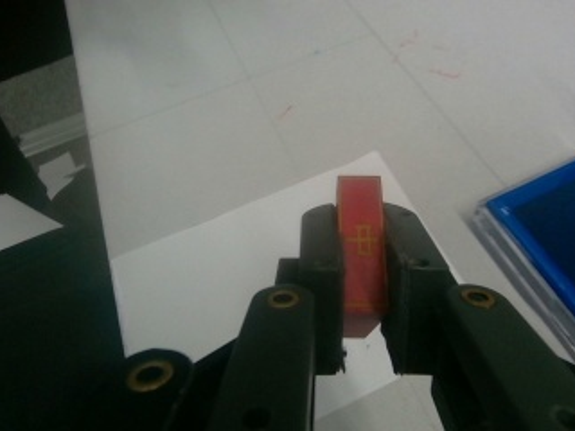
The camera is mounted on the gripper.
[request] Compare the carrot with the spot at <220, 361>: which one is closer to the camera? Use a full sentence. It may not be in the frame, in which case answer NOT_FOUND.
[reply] NOT_FOUND
[request] Check whether the distance from the camera to the small red block exceeds 40 mm. Reply YES or NO. It may not be in the frame, in which case answer NOT_FOUND.
[reply] YES
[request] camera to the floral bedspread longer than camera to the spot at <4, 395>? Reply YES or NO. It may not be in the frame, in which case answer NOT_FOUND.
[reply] NOT_FOUND
[request] At what distance from the camera does the spot at <225, 112> appear? Use a full sentence.
[reply] The camera is separated from the spot at <225, 112> by 246 mm.
